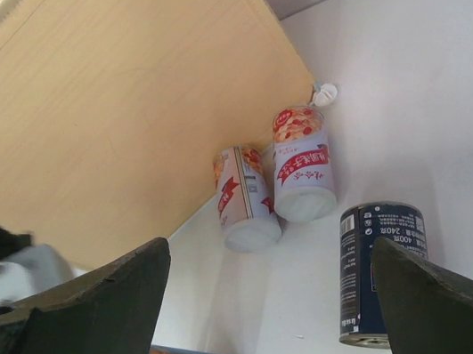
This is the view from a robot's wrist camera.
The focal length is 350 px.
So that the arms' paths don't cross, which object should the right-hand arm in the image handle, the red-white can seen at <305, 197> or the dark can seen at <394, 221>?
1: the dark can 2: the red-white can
1
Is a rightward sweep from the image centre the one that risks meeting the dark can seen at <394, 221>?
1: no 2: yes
2
